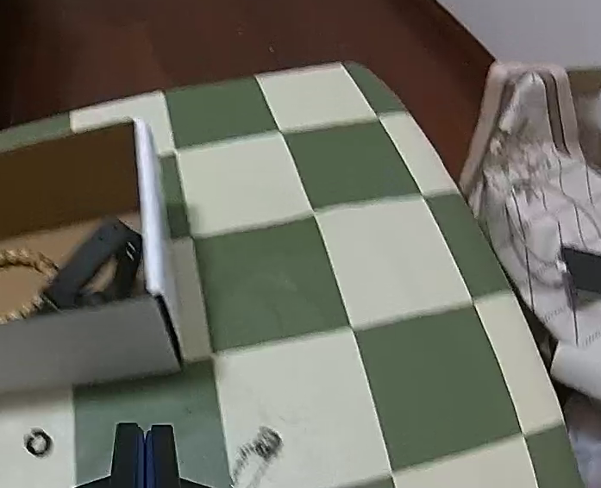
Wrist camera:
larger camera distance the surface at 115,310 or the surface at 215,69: surface at 215,69
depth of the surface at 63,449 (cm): 23.4
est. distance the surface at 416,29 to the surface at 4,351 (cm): 140.9
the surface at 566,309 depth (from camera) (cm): 62.2
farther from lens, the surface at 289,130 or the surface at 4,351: surface at 289,130
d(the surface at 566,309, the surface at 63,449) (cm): 60.8
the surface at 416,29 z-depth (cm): 137.5
